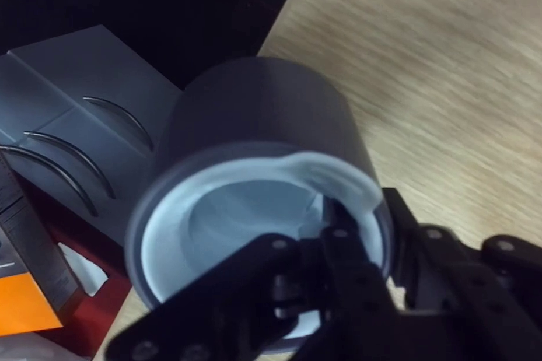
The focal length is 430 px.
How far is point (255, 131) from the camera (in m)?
0.133
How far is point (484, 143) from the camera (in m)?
0.208
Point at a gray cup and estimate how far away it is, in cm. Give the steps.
Position in the image: (262, 153)
Endpoints: (147, 189), (369, 159)
Apparent size = √((369 − 147)² + (189 − 159)²) = 224 px
Real size ≈ 7.3 cm
Distance = focal length × real size / apparent size = 430 × 7.3 / 224 = 14.0 cm
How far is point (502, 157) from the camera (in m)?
0.210
